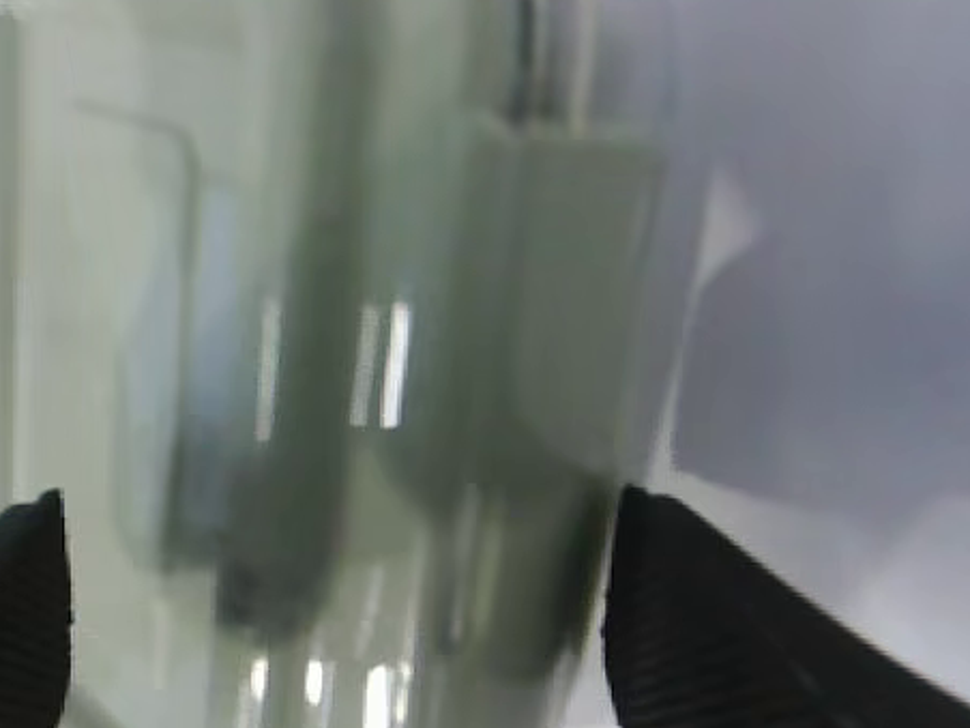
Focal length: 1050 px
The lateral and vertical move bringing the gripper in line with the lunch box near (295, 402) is 0 inches to the left and 1 inch up.
